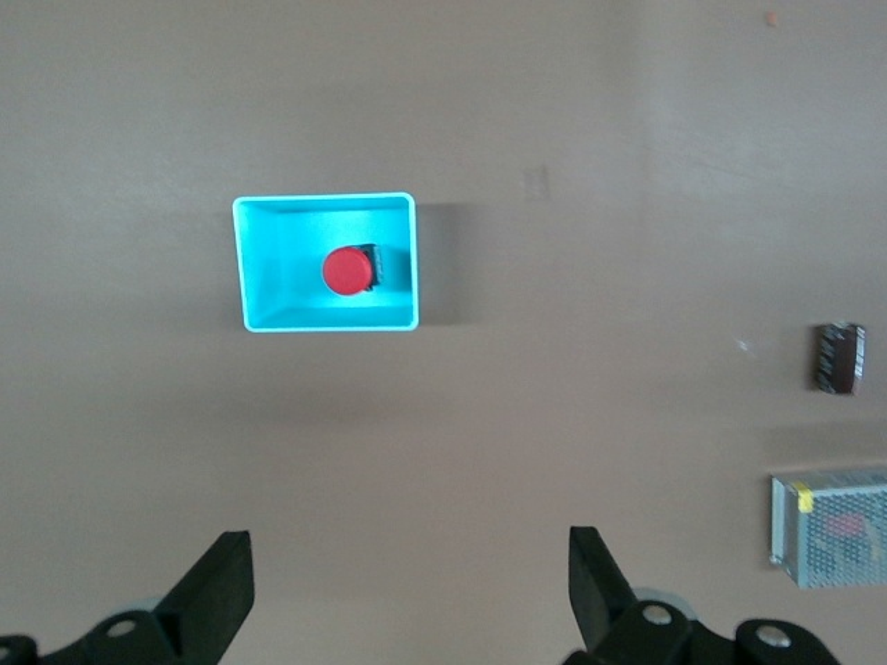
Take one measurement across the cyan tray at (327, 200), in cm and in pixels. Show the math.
Actual size ≈ 15.3 cm
Edge pixels: (238, 265), (416, 261)
Apparent size = √((416 − 238)² + (265 − 261)²) = 178 px
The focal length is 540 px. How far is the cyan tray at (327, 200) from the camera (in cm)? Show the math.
Distance = focal length × actual size / apparent size = 540 × 15.3 / 178 = 46.4 cm
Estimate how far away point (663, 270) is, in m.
0.483
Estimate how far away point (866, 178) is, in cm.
45.8
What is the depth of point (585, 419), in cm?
51.6
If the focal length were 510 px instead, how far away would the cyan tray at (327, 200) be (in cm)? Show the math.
Distance = focal length × actual size / apparent size = 510 × 15.3 / 178 = 43.8 cm
